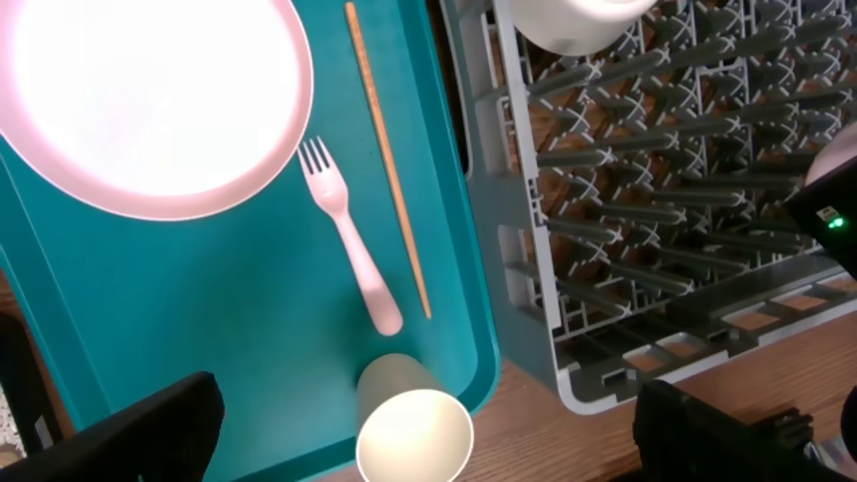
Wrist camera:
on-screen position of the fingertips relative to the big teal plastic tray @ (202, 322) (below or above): Below
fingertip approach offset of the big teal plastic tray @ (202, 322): 18.1 cm
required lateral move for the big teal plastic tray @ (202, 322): Left
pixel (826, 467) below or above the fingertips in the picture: Below
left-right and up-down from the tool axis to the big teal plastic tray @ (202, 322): Left 16.2 cm, down 11.6 cm
